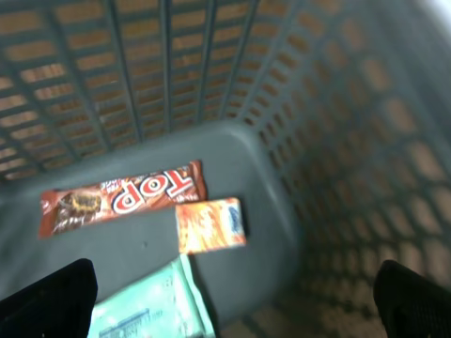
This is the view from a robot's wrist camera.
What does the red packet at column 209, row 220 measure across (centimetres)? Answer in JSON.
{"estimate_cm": 7.4}

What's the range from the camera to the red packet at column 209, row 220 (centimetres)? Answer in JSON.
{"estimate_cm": 34.9}

